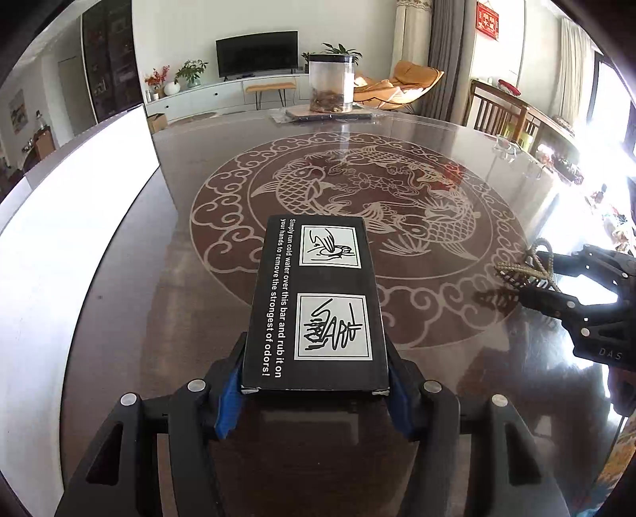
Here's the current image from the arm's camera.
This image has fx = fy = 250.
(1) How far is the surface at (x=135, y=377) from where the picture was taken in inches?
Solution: about 4.4 in
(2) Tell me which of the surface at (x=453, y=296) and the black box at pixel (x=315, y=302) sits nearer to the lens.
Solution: the black box at pixel (x=315, y=302)
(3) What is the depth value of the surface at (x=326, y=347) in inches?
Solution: about 3.7 in
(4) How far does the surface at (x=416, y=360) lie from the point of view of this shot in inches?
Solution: about 4.8 in
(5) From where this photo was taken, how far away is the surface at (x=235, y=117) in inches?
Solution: about 16.4 in
